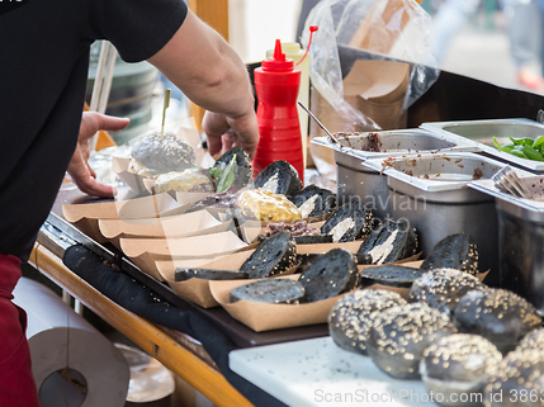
From this vantage point, how far off is the red squeeze bottle at (278, 113)?
Answer: roughly 1.502m
Check: the black sesame bun at (530, 382) nearer than 0.6m to camera?
Answer: no
In this picture, how far from the camera is the spot at (459, 160)?
Answer: roughly 1.284m
Depth to the spot at (22, 17), please.
Answer: roughly 1.100m
The spot at (0, 72) and the spot at (369, 58): which is further from the camera?
Answer: the spot at (369, 58)
So how far is the red squeeze bottle at (278, 113) from the black sesame bun at (530, 382)?
Answer: roughly 0.723m
